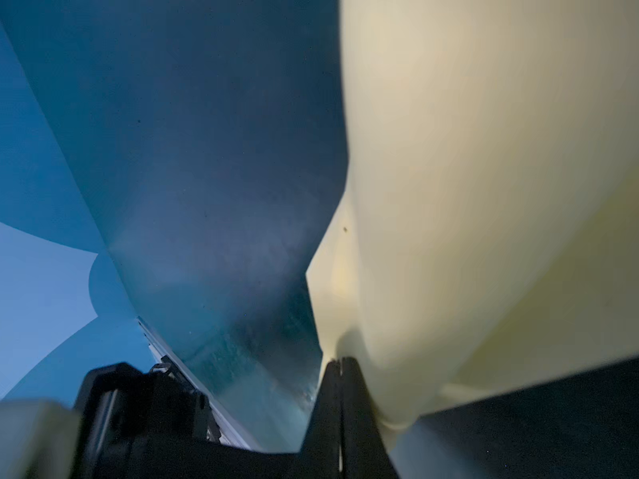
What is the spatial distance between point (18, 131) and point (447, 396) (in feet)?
2.532

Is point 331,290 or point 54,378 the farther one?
point 54,378

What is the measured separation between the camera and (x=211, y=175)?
0.391 ft

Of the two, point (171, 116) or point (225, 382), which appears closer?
point (171, 116)

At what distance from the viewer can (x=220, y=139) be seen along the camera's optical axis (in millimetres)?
102

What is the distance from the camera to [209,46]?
85 millimetres

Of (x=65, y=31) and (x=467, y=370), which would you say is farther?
(x=65, y=31)

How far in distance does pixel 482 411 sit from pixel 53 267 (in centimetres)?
76.2

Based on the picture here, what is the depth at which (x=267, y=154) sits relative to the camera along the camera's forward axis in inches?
3.39

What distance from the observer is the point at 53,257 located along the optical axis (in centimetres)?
56.8

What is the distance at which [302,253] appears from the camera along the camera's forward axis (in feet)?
0.308

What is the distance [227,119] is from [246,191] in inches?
0.96

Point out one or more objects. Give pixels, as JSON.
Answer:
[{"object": "paper", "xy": [509, 187]}]

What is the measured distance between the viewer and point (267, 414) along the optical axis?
203 mm

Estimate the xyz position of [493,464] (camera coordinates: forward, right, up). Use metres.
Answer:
(0.071, 0.045, -0.054)

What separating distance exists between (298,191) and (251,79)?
0.033m

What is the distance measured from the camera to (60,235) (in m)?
0.570

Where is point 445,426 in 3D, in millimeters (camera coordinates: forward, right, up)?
(77, 36, -49)
